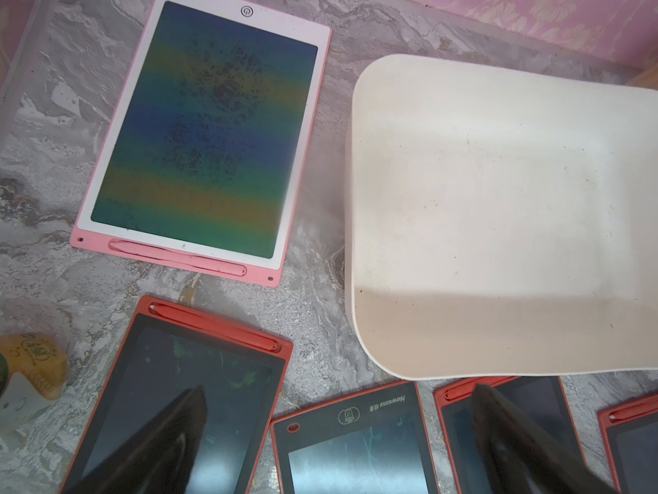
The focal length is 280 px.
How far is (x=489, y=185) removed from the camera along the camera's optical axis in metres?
0.314

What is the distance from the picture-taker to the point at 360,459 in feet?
0.853

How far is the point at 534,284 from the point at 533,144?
16.1 cm

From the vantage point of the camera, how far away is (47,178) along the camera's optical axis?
0.266 meters

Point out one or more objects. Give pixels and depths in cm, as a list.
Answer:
- pink-framed tablet [203, 132]: 28.5 cm

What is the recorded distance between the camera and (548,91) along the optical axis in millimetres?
268

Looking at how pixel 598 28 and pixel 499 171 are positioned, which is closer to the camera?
pixel 499 171

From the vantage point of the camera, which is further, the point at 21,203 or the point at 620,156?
the point at 620,156

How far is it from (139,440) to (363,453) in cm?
24.5

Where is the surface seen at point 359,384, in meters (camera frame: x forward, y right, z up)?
(0.272, 0.030, -0.125)

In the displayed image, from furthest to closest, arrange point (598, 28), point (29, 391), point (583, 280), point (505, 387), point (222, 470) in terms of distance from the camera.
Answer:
point (598, 28), point (583, 280), point (505, 387), point (222, 470), point (29, 391)

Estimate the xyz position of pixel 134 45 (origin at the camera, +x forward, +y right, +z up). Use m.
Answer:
(0.293, -0.202, 0.197)

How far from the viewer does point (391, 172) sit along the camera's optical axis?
0.302 m

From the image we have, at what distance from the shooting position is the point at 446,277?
29.1 cm

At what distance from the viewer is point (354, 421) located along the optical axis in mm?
264

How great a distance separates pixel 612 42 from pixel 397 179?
0.379m

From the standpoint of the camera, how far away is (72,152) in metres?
0.272

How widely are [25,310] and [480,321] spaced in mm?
423
